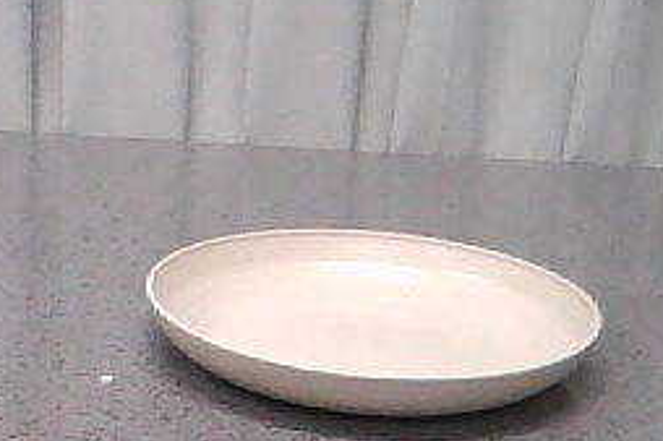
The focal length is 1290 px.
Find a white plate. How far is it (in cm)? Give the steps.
Position in the image: (317, 317)
Opposite edges: (160, 322), (599, 322)
Span in the image = 599 - 160 = 439 px
Actual span ~ 18.9 cm
Distance from the camera = focal length * actual span / span in the image = 1290 * 18.9 / 439 = 55.5 cm
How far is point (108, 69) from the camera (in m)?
0.988
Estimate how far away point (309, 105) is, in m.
0.992
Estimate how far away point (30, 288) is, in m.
0.640
